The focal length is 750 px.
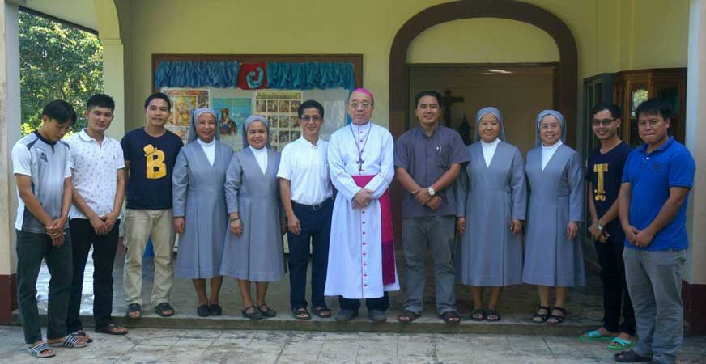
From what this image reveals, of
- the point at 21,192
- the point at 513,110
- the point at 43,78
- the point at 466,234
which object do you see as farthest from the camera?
the point at 43,78

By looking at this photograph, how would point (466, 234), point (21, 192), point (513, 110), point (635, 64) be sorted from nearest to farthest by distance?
point (21, 192) < point (466, 234) < point (635, 64) < point (513, 110)

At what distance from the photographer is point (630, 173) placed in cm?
495

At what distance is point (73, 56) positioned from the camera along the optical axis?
2142 cm

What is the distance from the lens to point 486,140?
5.76 m

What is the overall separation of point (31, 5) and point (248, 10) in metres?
2.66

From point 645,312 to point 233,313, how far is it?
310cm

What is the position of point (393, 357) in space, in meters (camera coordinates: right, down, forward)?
(0.27, 1.20, 5.10)

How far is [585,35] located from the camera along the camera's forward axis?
8273 millimetres

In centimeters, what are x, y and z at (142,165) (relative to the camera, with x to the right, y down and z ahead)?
(-162, -13, 575)

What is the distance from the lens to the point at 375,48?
8422mm

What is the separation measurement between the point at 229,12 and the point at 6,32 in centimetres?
311

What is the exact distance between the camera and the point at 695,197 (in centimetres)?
537

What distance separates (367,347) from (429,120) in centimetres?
174

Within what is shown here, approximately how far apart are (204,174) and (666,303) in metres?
3.41

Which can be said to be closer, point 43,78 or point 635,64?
point 635,64

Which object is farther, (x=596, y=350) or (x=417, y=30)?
(x=417, y=30)

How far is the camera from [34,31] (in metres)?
20.5

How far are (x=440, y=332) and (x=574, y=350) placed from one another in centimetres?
99

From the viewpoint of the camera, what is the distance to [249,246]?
5.78 metres

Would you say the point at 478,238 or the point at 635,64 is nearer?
the point at 478,238

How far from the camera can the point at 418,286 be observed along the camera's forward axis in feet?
19.0

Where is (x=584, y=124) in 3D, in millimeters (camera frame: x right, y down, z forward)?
(2588, -639, 8359)
